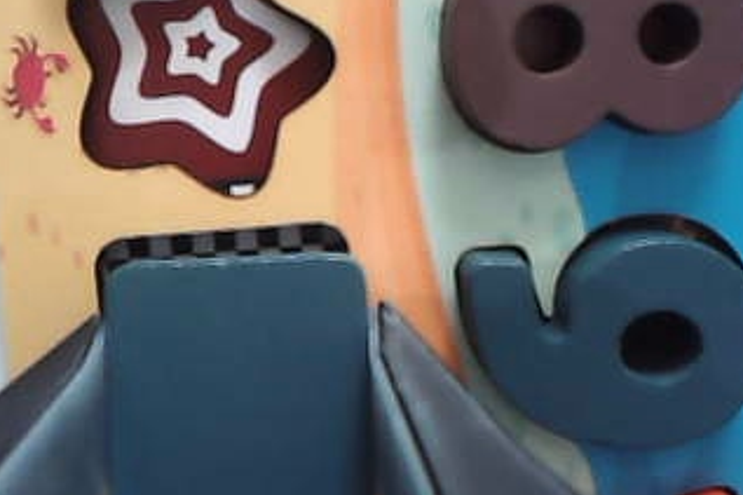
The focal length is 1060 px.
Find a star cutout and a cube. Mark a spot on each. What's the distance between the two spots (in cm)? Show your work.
Star cutout: at (207, 83), depth ≈ 13.5 cm
Cube: at (240, 385), depth ≈ 12.0 cm
Difference in the image plane ≈ 3.6 cm
Depth difference = 13.5 − 12.0 = 1.5 cm
Straight-line distance = √(difference in the image plane² + depth difference²) = √(3.6² + 1.5²) = 3.9 cm
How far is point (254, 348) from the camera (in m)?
0.121
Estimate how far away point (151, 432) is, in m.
0.120
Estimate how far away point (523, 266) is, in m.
0.131
